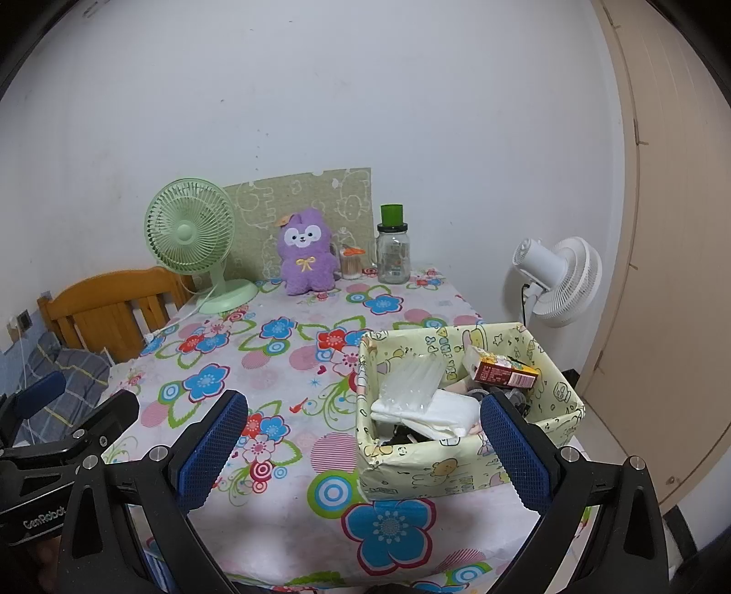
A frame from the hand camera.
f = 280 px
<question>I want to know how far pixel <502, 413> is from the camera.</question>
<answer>8.8 centimeters.</answer>
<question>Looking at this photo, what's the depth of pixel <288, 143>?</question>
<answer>62.2 centimeters.</answer>
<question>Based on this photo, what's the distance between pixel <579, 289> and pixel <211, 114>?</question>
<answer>109.1 centimeters.</answer>
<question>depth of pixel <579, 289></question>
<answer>57.6 centimeters.</answer>
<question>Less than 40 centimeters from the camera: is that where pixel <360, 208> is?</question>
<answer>No.</answer>
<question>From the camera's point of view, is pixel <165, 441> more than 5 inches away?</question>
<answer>Yes.</answer>
